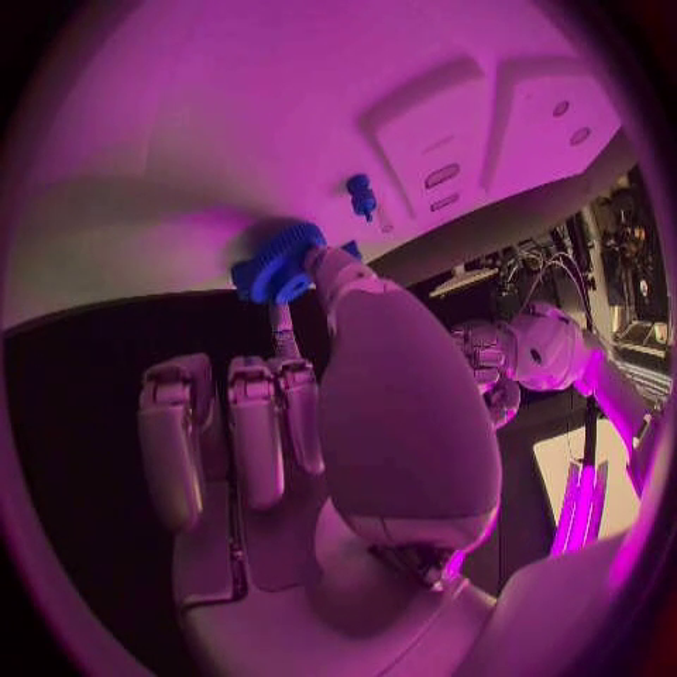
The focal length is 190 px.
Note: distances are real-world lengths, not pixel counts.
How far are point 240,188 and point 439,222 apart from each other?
182mm

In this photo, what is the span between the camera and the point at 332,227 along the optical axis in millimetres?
134

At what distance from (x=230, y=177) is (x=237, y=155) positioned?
0.034ft

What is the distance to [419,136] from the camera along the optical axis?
0.197 ft

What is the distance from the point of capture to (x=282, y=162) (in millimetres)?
67

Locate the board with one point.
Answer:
(213, 127)

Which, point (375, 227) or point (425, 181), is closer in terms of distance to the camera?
point (425, 181)

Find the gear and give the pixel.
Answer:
(281, 263)

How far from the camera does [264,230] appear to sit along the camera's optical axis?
10.8 cm

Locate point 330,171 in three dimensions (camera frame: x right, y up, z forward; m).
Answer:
(-0.001, 0.067, 0.080)

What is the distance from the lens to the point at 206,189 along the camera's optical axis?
0.06 meters

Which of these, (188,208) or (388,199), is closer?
(188,208)

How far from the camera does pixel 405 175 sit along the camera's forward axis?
86mm

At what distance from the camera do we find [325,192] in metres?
0.10

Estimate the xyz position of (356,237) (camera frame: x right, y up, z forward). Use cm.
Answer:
(2.1, 7.3, 16.1)

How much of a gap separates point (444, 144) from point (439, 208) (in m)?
0.07

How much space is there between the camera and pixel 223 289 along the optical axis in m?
0.16

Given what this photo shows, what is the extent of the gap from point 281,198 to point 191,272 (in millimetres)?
83
